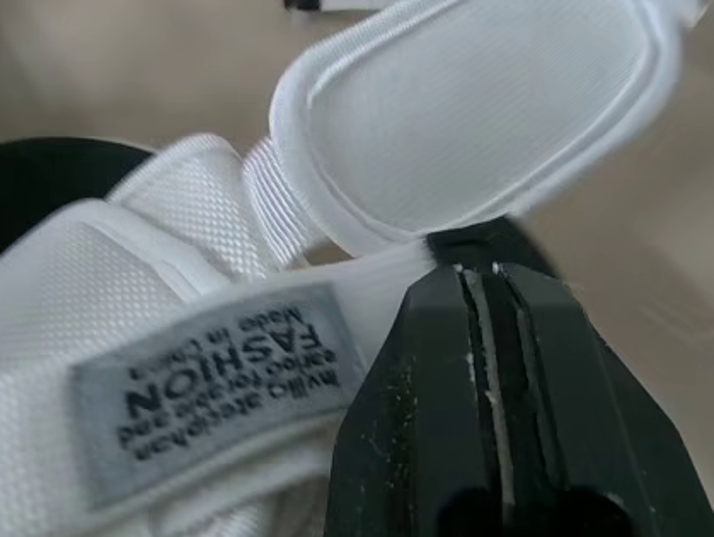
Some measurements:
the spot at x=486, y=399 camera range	6.5 cm
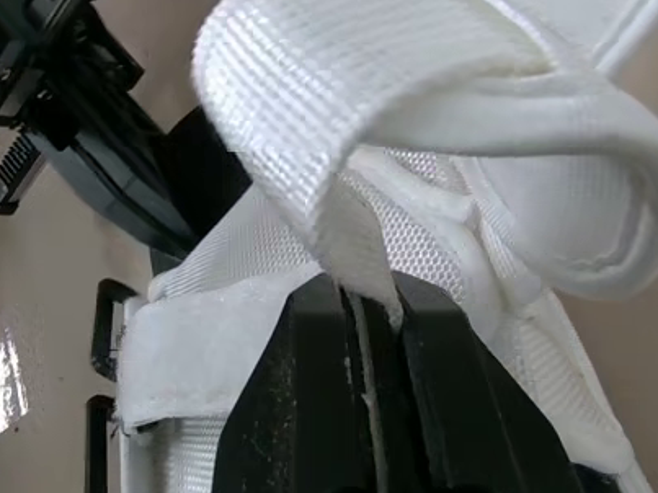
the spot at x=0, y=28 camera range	17.6 cm
